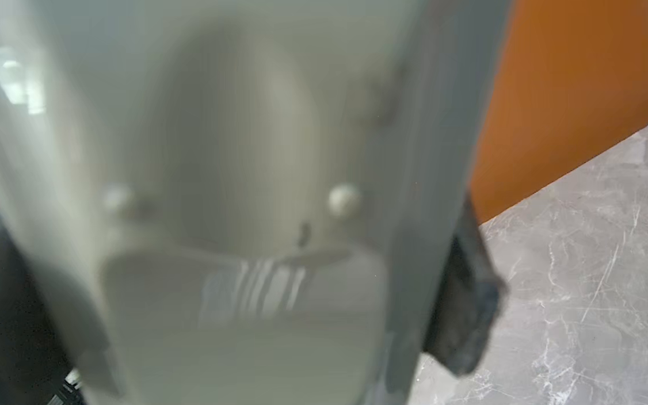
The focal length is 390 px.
(1) Guess how far the spot at (584, 125) is from the lens. In mm, please. A rough figure will do. Answer in JSON.
Solution: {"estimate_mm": 676}
(2) Guess how far the spot at (549, 327) is from the lens. In mm, please. A rough figure will do. Answer in JSON.
Solution: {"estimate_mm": 404}
(3) Guess how far the spot at (600, 24) is from the lens. In mm, please. A rough figure will do. Answer in JSON.
Solution: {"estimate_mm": 638}
